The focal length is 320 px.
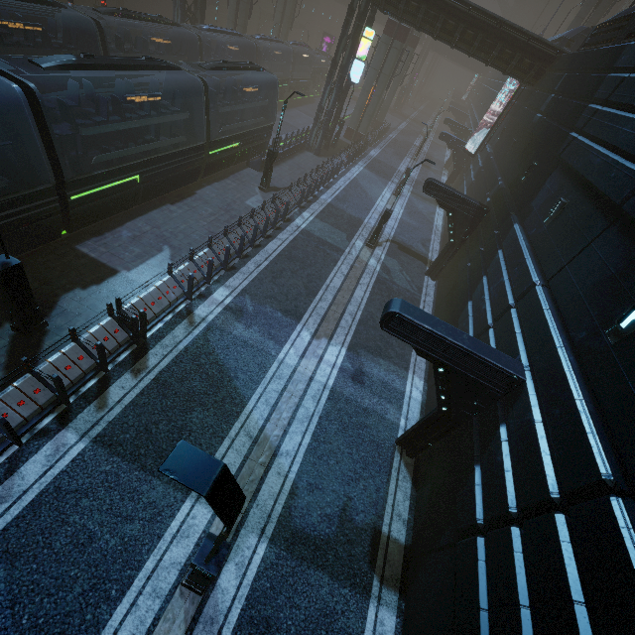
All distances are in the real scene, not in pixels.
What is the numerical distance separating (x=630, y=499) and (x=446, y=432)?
15.8ft

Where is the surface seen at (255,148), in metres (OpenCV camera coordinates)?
(-4.35, -11.86, 22.25)

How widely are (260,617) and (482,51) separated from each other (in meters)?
29.7

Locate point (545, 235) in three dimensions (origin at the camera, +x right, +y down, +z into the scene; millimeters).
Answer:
(7452, -2679, 10391)

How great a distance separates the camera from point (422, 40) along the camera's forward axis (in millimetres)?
61406

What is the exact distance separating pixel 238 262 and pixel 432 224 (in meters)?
18.3

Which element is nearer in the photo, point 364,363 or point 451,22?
point 364,363

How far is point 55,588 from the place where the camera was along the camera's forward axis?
6.06 metres

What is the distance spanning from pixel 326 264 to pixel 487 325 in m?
8.70

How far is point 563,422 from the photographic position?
19.4 feet

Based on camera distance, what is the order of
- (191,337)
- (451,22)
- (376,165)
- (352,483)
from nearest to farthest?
(352,483) → (191,337) → (451,22) → (376,165)

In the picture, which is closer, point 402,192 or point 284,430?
point 284,430

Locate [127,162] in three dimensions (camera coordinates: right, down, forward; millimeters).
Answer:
(-7672, -6270, 12820)

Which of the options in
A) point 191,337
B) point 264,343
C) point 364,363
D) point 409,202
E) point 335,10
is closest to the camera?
point 191,337

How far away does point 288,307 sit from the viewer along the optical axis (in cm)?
1359

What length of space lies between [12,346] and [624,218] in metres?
15.9

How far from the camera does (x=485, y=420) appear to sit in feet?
26.5

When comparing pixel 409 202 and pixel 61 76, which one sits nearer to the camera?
pixel 61 76

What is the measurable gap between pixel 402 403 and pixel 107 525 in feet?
31.1

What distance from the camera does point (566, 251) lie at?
8.88 metres

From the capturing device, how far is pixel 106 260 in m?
11.9

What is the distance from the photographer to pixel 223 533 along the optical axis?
3.56m

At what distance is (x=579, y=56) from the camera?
50.8ft
